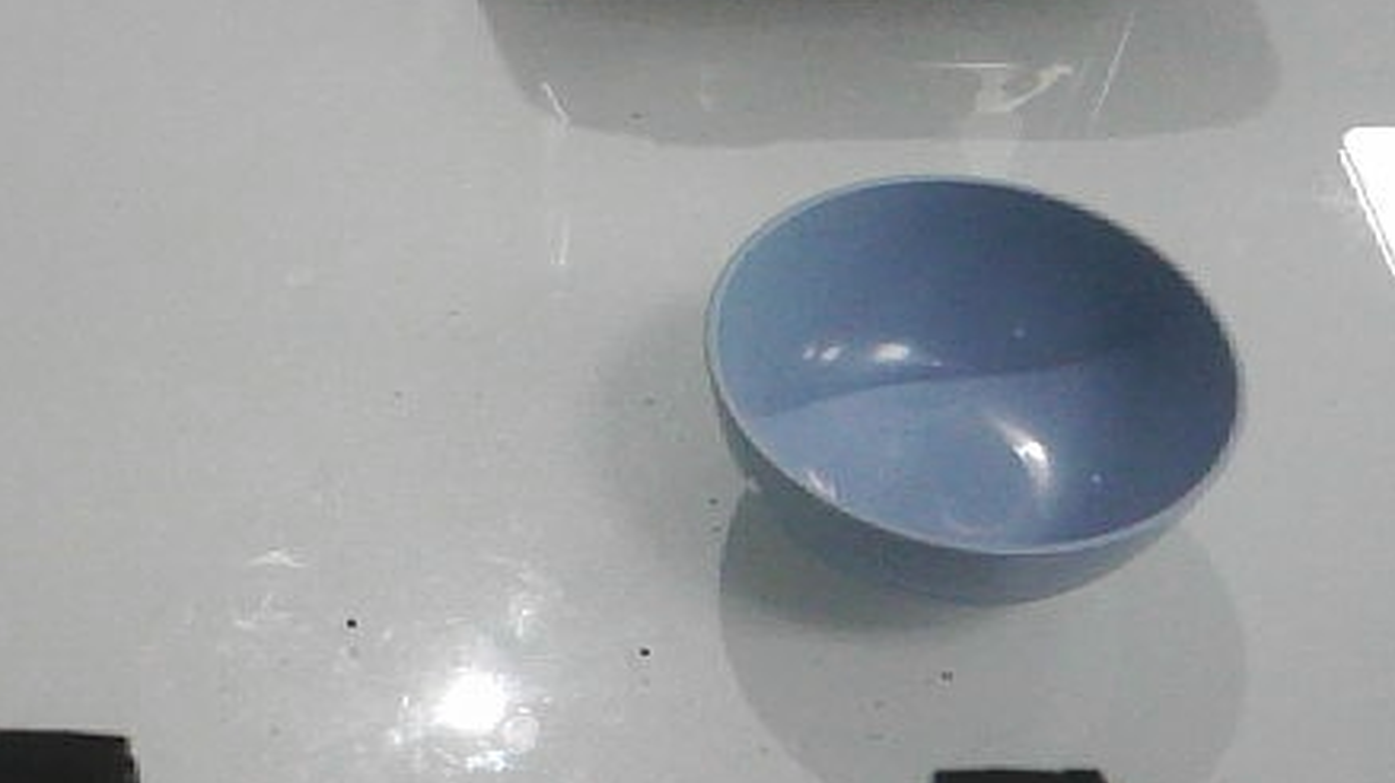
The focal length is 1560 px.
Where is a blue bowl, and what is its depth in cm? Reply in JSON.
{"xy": [982, 396], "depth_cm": 45.9}
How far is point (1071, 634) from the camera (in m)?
0.415
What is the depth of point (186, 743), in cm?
39.5
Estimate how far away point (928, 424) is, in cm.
45.7
